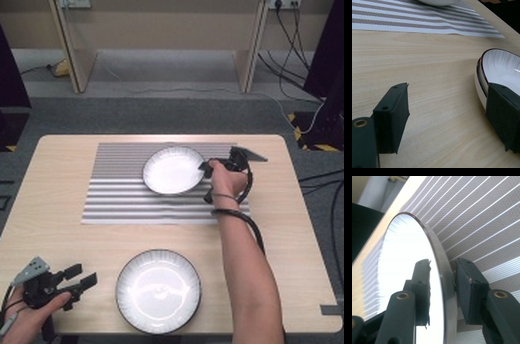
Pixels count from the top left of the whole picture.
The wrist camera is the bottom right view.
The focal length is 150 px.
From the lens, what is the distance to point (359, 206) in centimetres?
113.9

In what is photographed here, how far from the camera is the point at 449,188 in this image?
6.85 inches

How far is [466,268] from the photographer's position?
9.0 cm

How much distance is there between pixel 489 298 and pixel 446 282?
1.10 inches

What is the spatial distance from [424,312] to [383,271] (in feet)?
0.572

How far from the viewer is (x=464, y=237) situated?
153 mm

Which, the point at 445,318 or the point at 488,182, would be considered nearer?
the point at 445,318

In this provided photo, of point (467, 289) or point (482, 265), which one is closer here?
point (467, 289)

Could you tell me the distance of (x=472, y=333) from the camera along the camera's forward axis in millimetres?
139

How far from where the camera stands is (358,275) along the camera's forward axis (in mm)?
404

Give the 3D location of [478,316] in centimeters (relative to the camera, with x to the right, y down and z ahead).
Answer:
(2.2, 2.9, 7.9)

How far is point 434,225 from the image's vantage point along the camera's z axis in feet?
0.618

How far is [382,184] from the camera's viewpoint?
1584mm

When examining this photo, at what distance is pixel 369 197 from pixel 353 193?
0.169 m

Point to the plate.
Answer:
(403, 277)

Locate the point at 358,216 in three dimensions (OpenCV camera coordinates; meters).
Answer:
(-0.616, -0.343, 1.175)

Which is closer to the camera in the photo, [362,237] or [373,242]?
[373,242]

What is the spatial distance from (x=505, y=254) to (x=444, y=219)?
0.083 metres
